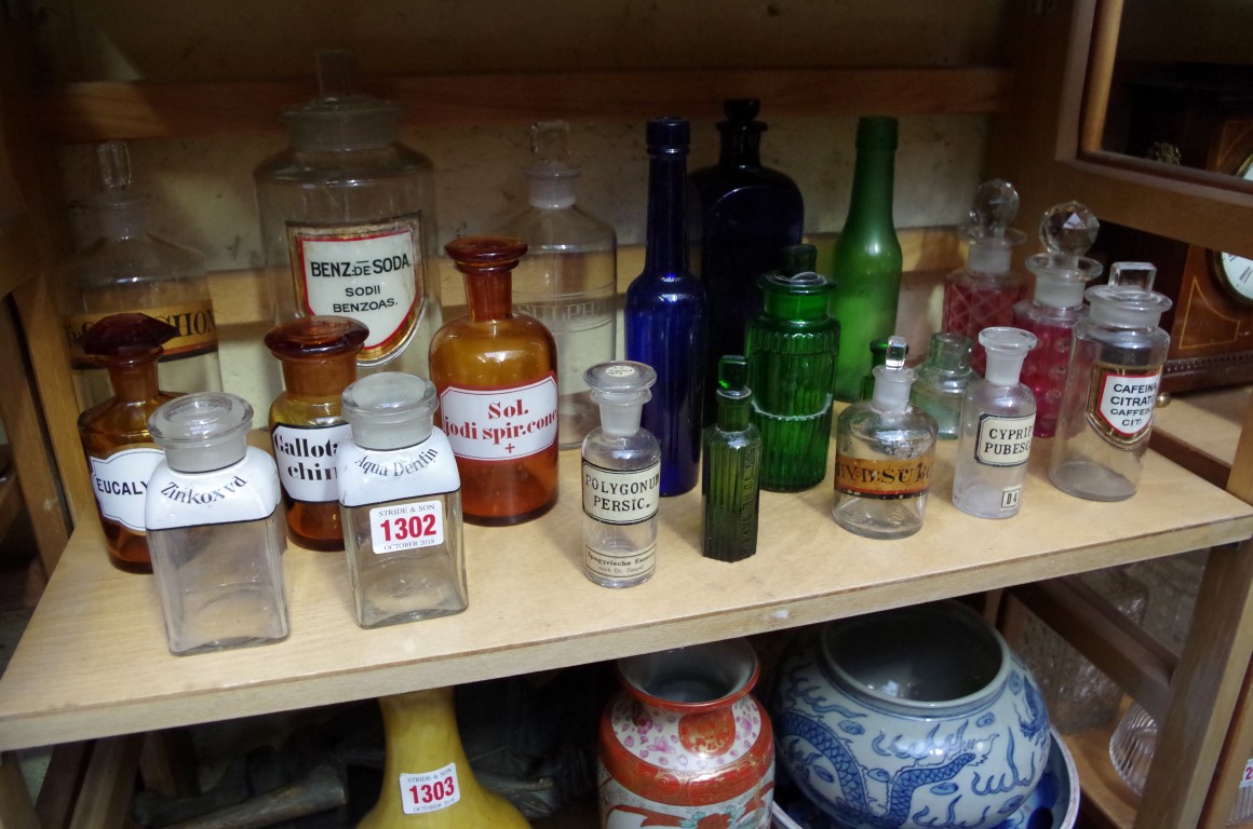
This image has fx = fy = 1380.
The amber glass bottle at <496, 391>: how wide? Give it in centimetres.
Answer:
6.8 centimetres
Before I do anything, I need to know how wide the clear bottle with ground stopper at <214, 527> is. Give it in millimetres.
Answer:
70 millimetres
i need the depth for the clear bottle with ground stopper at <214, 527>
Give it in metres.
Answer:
0.724 metres
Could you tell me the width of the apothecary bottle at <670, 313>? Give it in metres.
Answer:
0.050 metres
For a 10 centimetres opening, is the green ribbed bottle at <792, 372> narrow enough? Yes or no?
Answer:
Yes
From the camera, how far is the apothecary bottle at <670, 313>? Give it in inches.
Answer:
32.8 inches
